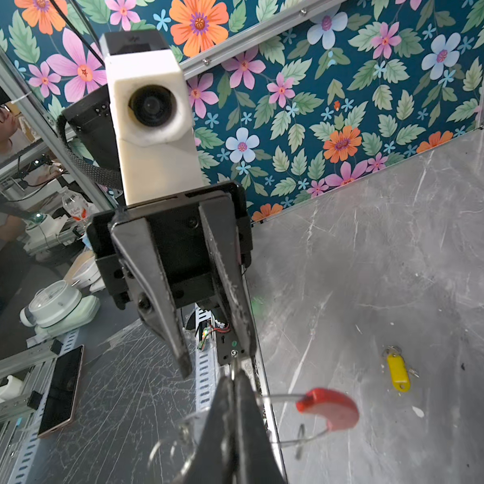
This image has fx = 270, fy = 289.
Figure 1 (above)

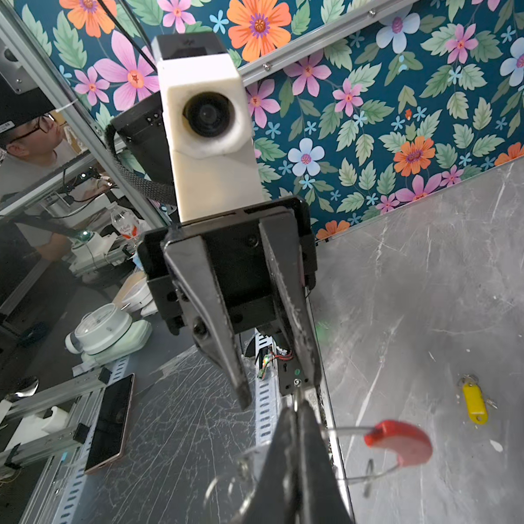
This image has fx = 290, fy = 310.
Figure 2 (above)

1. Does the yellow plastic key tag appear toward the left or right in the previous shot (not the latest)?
right
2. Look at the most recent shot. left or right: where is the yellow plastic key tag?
right
